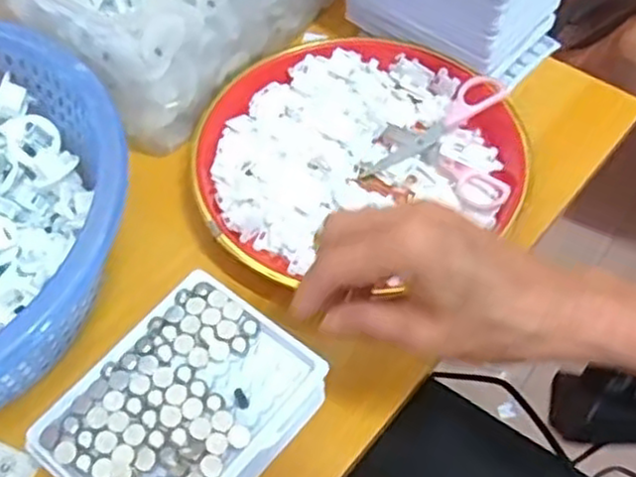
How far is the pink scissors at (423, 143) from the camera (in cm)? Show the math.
Opposite edges: (370, 189), (492, 79)
True size across the line of sight ≈ 11.3 cm
Size in pixels = √((492 - 370)² + (189 - 79)²) = 164 px
Focal length ≈ 720 px
Depth = focal length · true size / size in pixels = 720 · 11.3 / 164 = 49.6 cm
